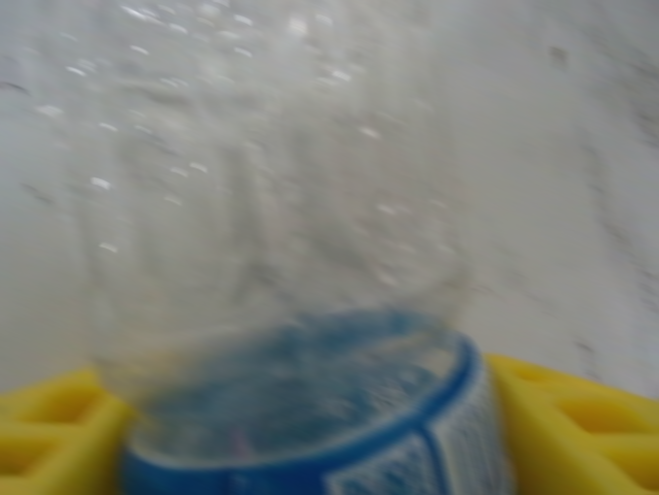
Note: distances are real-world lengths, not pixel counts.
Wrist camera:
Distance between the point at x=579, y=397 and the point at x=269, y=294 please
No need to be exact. I'd say 7cm.
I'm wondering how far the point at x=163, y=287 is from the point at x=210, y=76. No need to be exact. Estimated: 6cm.
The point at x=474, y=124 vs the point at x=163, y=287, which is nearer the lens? The closer one is the point at x=163, y=287.
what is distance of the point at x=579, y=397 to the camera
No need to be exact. It's 7cm away.
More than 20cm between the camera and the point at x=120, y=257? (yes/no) No
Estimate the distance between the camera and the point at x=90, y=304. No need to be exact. That's 9cm.
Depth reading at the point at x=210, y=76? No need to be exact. 11cm.
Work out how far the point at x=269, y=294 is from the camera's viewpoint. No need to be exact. 10cm from the camera.
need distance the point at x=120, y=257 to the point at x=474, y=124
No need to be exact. Around 12cm, point to point.
